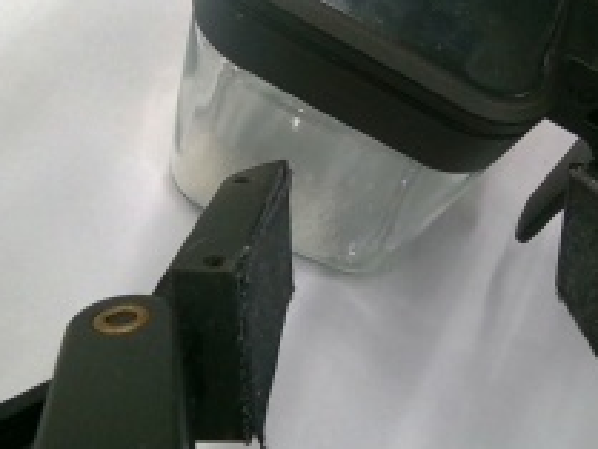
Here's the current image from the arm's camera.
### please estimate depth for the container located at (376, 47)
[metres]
0.110 metres

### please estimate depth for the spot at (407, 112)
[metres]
0.115 metres

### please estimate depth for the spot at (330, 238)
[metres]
0.166 metres

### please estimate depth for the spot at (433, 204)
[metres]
0.150 metres

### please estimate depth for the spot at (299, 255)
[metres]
0.181 metres

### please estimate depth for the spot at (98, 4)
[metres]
0.200 metres

